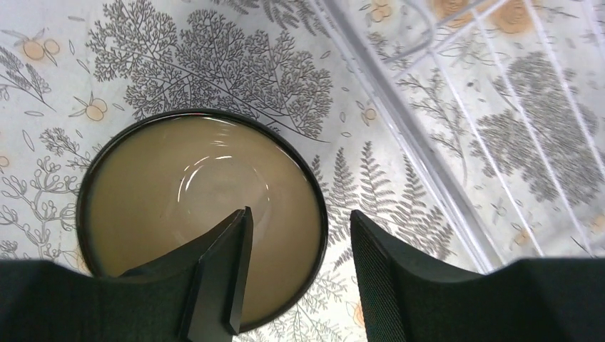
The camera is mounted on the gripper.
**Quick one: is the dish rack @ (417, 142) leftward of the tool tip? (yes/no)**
No.

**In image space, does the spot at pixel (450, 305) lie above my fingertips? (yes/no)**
No.

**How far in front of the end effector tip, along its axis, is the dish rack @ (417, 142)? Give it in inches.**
3.0 inches.

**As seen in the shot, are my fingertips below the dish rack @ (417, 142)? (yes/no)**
Yes.

